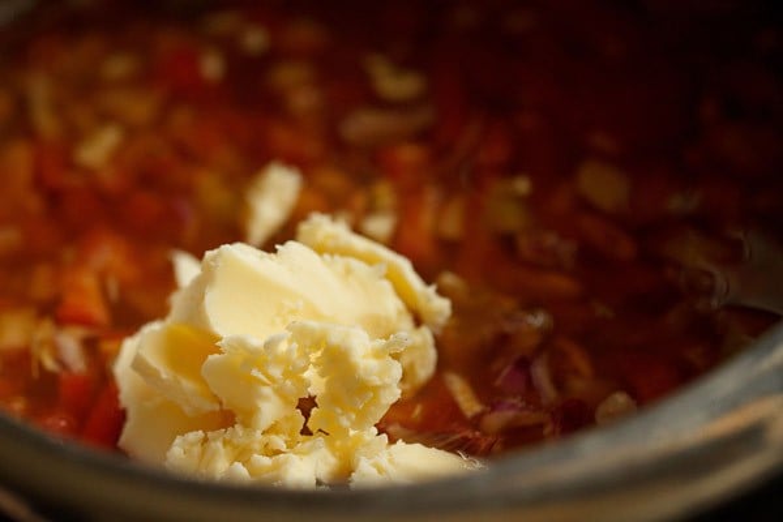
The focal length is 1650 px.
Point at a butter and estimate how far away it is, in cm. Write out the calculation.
Position in the image: (281, 362)
Opposite edges: (122, 398), (445, 320)
Span in pixels = √((445 - 122)² + (398 - 320)²) = 332 px
Physical span ≈ 5.9 cm
Distance = focal length × physical span / span in pixels = 1650 × 5.9 / 332 = 29.3 cm
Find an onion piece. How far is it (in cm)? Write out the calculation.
Position in the image: (463, 394)
Opposite edges: (446, 371), (478, 414)
Span in pixels = √((478 - 446)² + (414 - 371)²) = 54 px
Physical span ≈ 1.0 cm
Distance = focal length × physical span / span in pixels = 1650 × 1.0 / 54 = 30.6 cm
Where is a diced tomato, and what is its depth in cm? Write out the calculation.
Position in the image: (105, 419)
Opposite edges: (98, 445), (114, 383)
Span in pixels = √((114 - 98)² + (445 - 383)²) = 64 px
Physical span ≈ 1.2 cm
Distance = focal length × physical span / span in pixels = 1650 × 1.2 / 64 = 30.9 cm
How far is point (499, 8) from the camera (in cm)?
40.8
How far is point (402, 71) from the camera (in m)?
0.400
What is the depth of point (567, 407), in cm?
31.6
